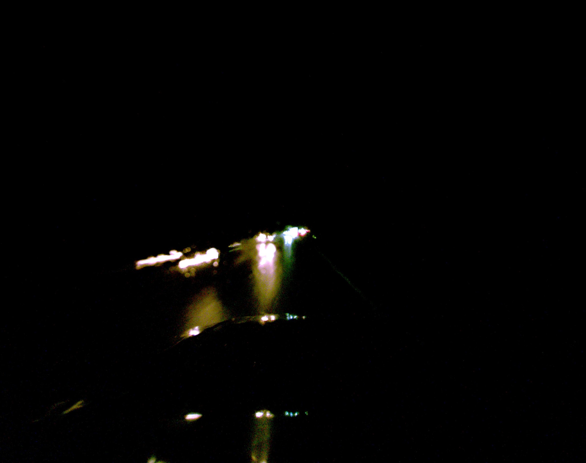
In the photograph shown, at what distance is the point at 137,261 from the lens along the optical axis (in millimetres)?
11438

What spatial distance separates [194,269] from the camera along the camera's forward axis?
7.83 metres

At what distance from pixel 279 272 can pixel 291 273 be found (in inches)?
16.3

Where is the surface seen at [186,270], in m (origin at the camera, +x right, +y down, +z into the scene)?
(-3.93, 1.42, 7.79)

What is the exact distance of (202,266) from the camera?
26.1 feet

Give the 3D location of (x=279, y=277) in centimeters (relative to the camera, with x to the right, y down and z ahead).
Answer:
(-59, 157, 741)

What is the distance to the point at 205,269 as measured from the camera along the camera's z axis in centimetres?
791

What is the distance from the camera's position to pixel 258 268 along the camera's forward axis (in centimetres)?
912

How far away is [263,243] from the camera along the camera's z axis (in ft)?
96.8

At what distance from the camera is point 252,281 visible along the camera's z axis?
22.2ft

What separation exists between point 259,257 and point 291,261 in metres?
2.27

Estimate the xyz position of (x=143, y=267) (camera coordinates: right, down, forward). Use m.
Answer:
(-6.93, 1.64, 9.87)

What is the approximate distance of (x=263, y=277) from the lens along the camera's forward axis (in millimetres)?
7281

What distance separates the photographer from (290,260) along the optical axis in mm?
11453
